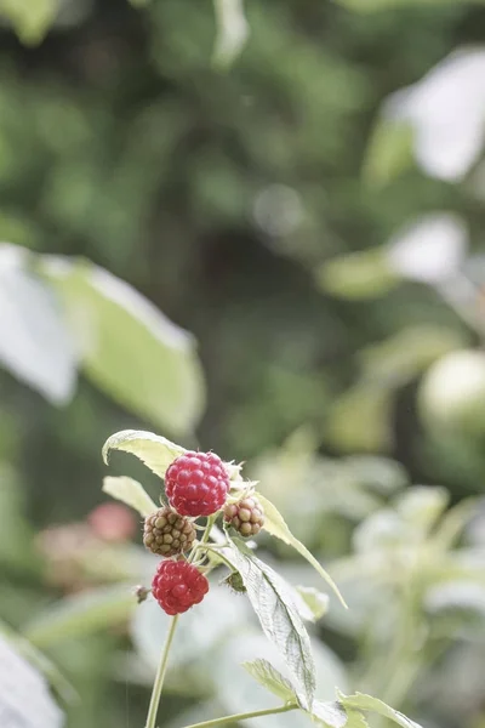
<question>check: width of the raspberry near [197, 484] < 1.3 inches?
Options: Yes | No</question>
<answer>Yes</answer>
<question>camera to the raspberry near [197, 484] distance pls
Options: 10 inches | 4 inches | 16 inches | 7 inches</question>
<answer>16 inches</answer>
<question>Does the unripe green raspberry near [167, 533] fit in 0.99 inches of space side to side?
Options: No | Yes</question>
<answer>Yes</answer>
